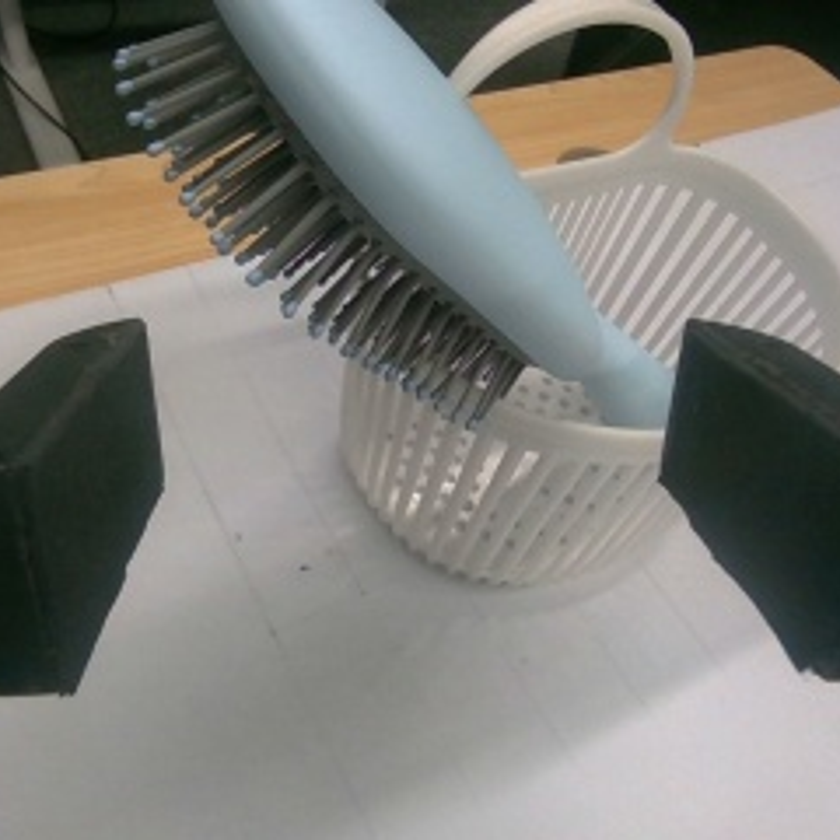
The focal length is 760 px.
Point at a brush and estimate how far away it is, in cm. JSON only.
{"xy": [355, 190], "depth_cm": 10.9}
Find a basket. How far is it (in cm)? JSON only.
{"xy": [526, 498], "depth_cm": 19.3}
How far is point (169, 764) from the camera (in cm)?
20.0
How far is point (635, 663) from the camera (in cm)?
23.7
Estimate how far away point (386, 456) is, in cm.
21.9
